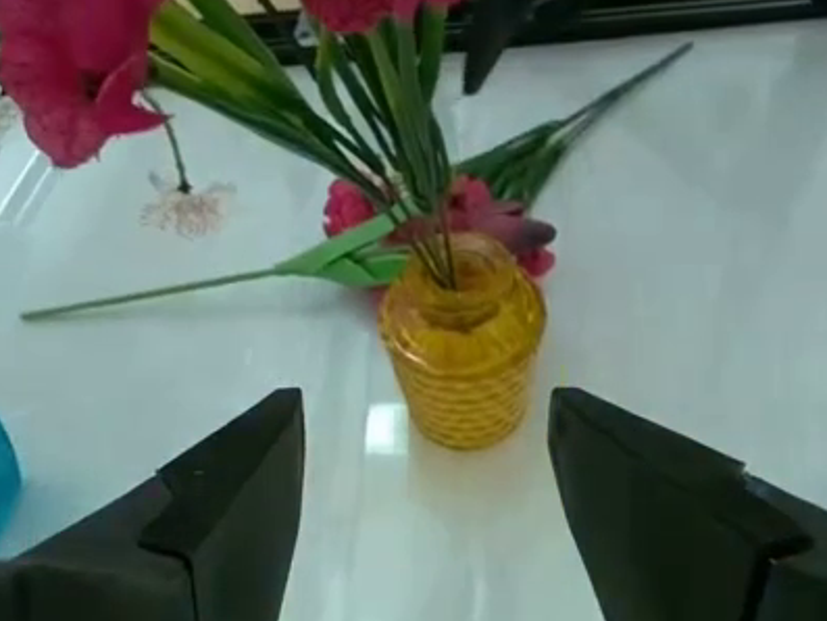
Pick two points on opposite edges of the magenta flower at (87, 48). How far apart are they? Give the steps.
Real size ≈ 1.6 cm
Endpoints: (1, 48), (146, 48)
Size in the image = 146 − 1 = 145 px
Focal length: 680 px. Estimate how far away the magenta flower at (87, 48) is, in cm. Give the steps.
Distance from the camera = focal length × real size ÷ size in the image = 680 × 1.6 ÷ 145 = 7.5 cm
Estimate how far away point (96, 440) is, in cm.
36.8
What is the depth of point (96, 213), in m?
0.501
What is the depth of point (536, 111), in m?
0.509
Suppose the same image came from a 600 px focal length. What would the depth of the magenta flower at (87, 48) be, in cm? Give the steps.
Distance from the camera = focal length × real size ÷ size in the image = 600 × 1.6 ÷ 145 = 6.6 cm
